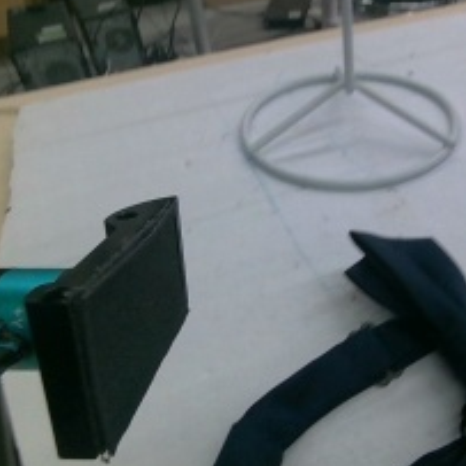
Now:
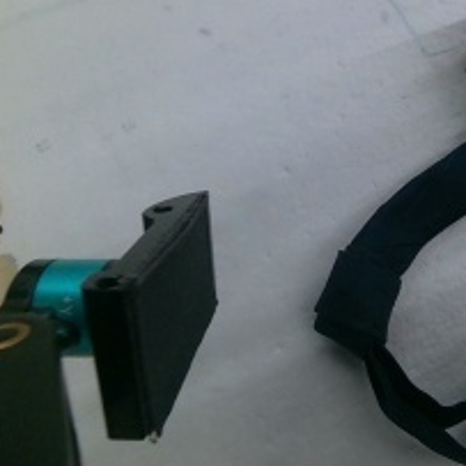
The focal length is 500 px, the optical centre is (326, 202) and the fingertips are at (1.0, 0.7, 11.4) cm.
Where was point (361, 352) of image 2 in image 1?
out of view
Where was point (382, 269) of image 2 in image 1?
[268, 444]
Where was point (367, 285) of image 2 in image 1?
[254, 458]
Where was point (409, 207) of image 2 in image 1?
[295, 392]
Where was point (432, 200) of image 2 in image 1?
[313, 387]
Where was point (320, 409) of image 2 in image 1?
out of view
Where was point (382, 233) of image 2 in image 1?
[270, 413]
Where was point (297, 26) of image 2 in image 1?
[232, 271]
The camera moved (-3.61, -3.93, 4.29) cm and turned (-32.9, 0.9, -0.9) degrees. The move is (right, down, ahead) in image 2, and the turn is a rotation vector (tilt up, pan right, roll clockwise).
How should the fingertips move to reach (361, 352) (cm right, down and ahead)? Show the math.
In image 1: out of view, so can't triangulate
Depth ≈ 12.8 cm
Right of the camera = (x − centre x) × depth ÷ focal length = (361 − 326) × 12.8 ÷ 500 = 0.9 cm
Down from the camera = (y − centre y) × depth ÷ focal length = (352 − 202) × 12.8 ÷ 500 = 3.8 cm
From the fingertips = (right, down, depth) − fingertips = (0.9, 3.8, 12.8) − (1.0, 0.7, 11.4) = (-0.1, 3.1, 1.4) cm
Would closing now pinch that exact spot? no
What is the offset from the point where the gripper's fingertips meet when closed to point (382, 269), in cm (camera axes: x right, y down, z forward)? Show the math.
In image 1: (268, 444)
Lens distortion: small
Corrected for the turn = (268, 444) rotated by (32.9, -0.9, 0.9) degrees = (264, 139)
Disparity in y = 139 − 269 = -130 px
Pixels from centre = 139 − 202 = -63 px
Depth = (focal length × move down − pixels from centre × move ahead) ÷ disparity = (500 × (-3.93) − (-63) × 4.29) ÷ (-130) = (-1965 − (-270.27)) ÷ (-130) = -1694.73 ÷ (-130) = 13.0 cm
Right of the camera = (x − centre x) × depth ÷ focal length = (382 − 326) × 13.0 ÷ 500 = 1.5 cm
Down from the camera = (y − centre y) × depth ÷ focal length = (269 − 202) × 13.0 ÷ 500 = 1.7 cm
From the fingertips = (right, down, depth) − fingertips = (1.5, 1.7, 13.0) − (1.0, 0.7, 11.4) = (0.5, 1.0, 1.6) cm
Would closing now pinch that exact spot? maybe
